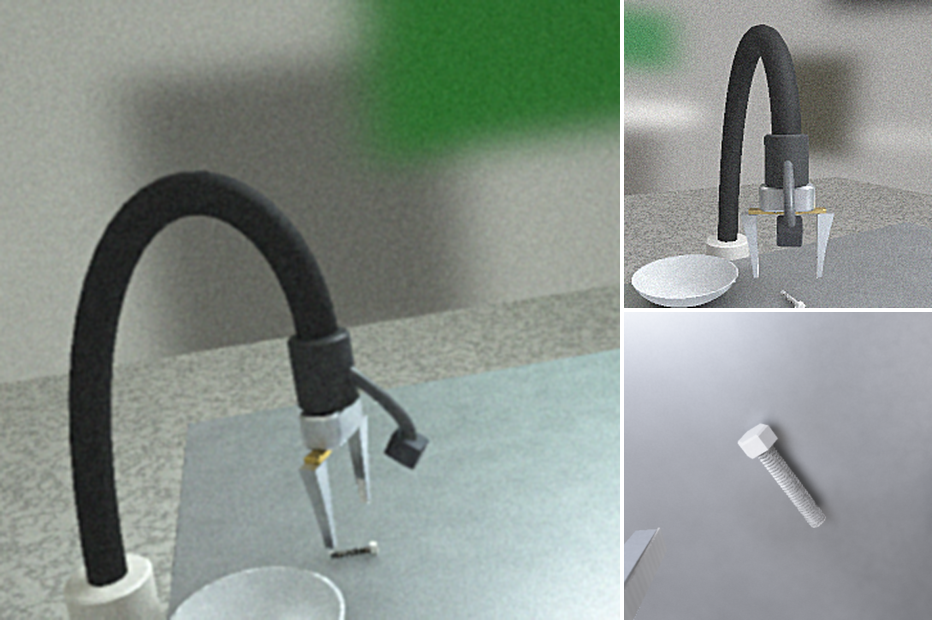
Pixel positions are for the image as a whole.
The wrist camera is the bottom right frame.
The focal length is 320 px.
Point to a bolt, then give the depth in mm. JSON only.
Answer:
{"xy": [763, 449], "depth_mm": 120}

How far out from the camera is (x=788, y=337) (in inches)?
4.43

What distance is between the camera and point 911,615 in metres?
0.177

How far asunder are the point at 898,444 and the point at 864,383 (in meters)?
0.030

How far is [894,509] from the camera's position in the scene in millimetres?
143

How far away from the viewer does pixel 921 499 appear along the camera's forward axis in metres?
0.140

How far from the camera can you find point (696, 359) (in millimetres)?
119

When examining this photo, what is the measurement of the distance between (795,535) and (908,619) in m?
0.088

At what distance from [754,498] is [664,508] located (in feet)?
0.138

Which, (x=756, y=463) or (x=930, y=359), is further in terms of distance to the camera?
(x=756, y=463)

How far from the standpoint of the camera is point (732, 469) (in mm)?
140

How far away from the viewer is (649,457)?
14.1cm

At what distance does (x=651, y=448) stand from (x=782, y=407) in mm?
57

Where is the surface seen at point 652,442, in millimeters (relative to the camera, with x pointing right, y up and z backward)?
(-51, 10, -137)

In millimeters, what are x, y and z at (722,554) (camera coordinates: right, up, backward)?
(-27, -44, -165)

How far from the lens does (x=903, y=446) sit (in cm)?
12.8
